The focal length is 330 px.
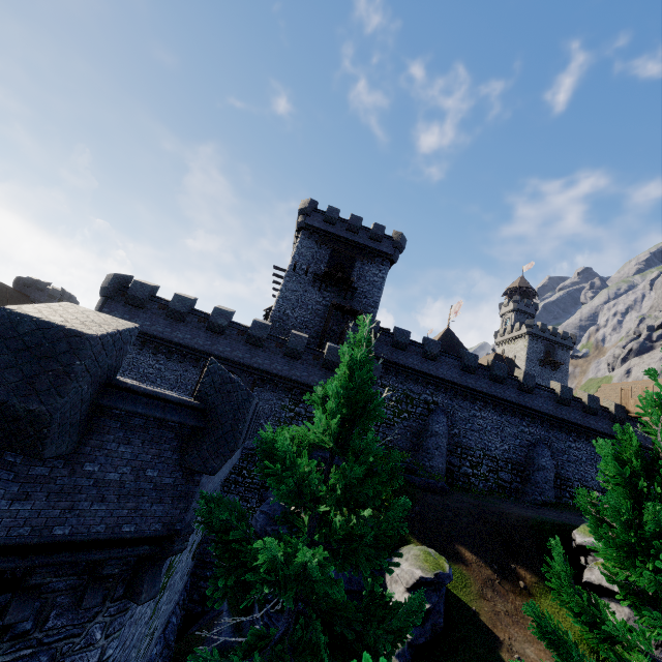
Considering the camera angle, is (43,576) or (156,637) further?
(156,637)

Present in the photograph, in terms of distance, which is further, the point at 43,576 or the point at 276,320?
the point at 276,320

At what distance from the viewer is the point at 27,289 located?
60469 millimetres

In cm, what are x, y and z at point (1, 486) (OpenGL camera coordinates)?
(-472, -223, -474)

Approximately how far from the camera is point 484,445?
29.8 m

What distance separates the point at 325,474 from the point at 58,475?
15.1 feet

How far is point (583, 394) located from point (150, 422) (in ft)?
127

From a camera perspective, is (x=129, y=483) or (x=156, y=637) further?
(x=156, y=637)

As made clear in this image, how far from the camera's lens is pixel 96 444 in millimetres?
5578

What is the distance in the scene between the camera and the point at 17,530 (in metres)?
4.83

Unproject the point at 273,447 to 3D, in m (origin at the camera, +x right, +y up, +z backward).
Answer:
(-1.12, -2.27, -6.45)

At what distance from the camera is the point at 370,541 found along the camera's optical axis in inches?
235

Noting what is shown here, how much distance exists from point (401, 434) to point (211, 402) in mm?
24339

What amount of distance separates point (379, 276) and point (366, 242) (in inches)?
150

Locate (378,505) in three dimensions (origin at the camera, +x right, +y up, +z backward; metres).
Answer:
(0.90, -3.32, -6.30)

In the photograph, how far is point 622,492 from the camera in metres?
5.87

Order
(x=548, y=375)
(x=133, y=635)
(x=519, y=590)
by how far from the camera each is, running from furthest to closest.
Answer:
(x=548, y=375) → (x=519, y=590) → (x=133, y=635)

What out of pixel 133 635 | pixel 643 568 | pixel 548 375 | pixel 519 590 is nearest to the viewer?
pixel 643 568

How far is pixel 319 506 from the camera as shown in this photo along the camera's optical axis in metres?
6.44

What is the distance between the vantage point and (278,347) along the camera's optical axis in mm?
25297

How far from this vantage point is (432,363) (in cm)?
3031

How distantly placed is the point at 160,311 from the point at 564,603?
84.1ft

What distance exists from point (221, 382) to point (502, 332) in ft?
261
